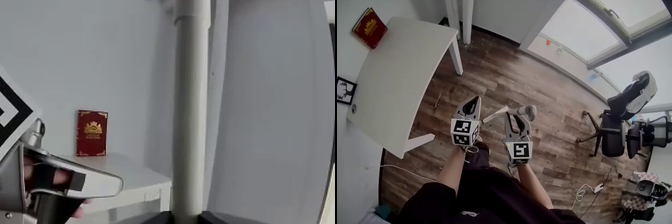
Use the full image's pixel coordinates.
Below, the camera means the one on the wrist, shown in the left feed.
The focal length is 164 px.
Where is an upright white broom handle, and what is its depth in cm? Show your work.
Position in the image: (190, 75)
Endpoints: (174, 135), (206, 136)
Span in the image = √((206 − 174)² + (136 − 135)²) = 32 px
True span ≈ 1.9 cm
Depth = focal length × true span ÷ span in the image = 164 × 1.9 ÷ 32 = 9.7 cm
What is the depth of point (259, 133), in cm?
97.3
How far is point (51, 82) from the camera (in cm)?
75.2
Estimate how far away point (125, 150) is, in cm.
112.3
